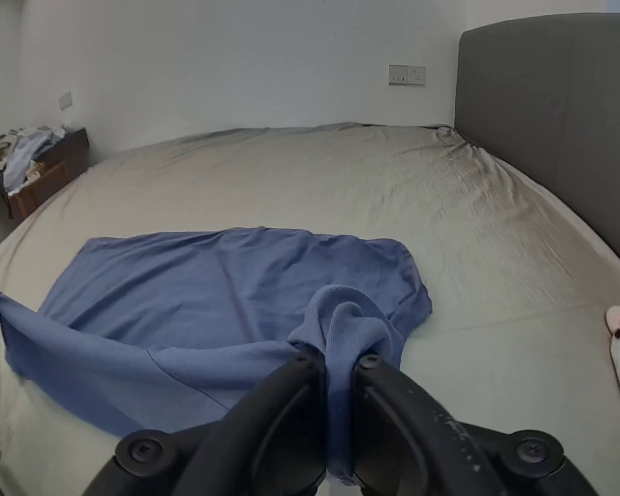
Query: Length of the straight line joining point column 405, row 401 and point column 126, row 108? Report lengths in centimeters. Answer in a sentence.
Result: The actual distance between point column 405, row 401 and point column 126, row 108 is close to 177.2 centimeters.
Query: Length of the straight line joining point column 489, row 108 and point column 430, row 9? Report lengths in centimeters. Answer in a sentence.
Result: The actual distance between point column 489, row 108 and point column 430, row 9 is close to 58.1 centimeters.
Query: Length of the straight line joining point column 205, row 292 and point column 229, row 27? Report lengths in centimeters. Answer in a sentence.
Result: The actual distance between point column 205, row 292 and point column 229, row 27 is close to 123.0 centimeters.
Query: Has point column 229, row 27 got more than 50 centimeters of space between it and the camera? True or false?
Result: True
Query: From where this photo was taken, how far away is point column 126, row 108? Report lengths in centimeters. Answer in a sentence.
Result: The range from the camera to point column 126, row 108 is 115.5 centimeters.
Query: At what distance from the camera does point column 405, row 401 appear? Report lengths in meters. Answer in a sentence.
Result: From the viewpoint of this photo, point column 405, row 401 is 0.065 meters away.
